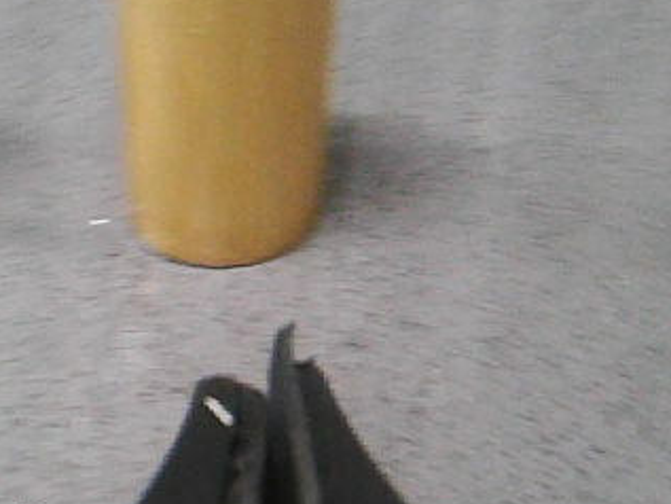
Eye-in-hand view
depth of the point at 246,223
Answer in m.
0.391 m
How far is the point at 638,428 from where the picture was taken in m?
0.355 m
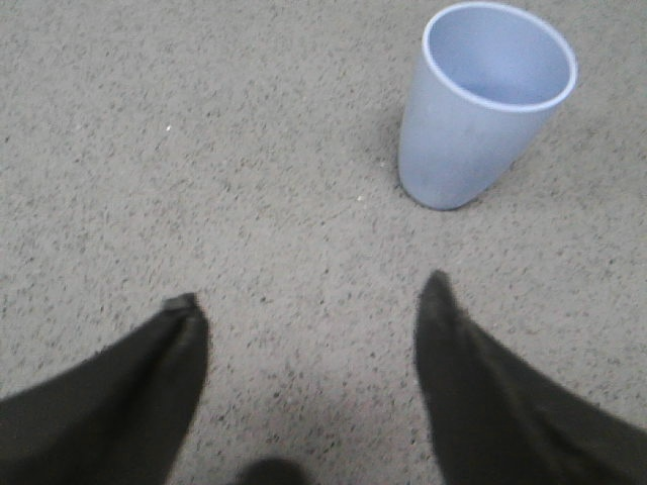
depth of the point at 38,25
Answer in m.
0.385 m
How far is the point at 369,415 from where the picture was taken in m?
0.254 m
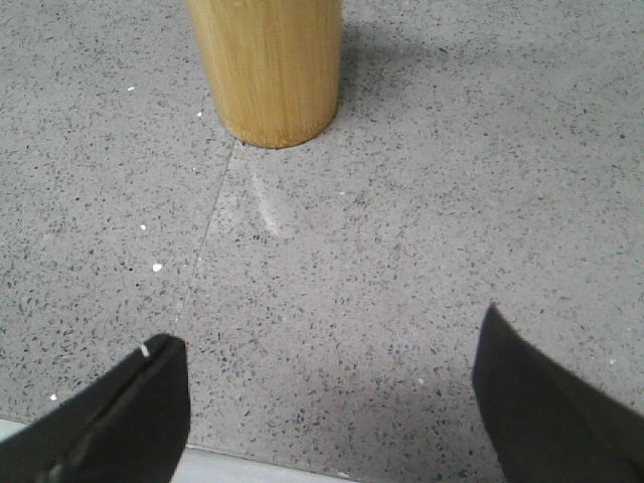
depth of the point at 404,216
Answer in m.
0.287 m
How far is the point at 593,436 from where the picture was taken in m?
0.070 m
